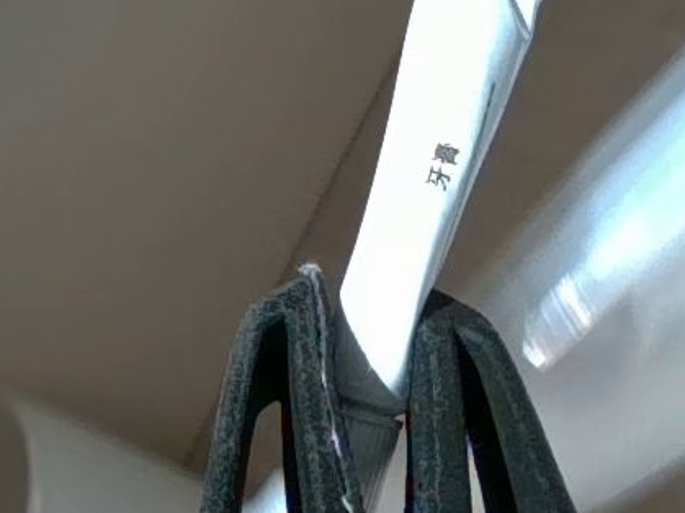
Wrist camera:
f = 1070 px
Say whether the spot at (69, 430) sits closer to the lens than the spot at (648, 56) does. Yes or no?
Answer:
yes
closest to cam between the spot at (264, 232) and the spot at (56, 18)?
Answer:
the spot at (56, 18)
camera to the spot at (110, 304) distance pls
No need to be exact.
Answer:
0.34 meters
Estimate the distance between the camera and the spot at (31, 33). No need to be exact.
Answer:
0.31 meters
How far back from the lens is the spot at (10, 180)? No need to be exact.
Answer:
0.31 meters
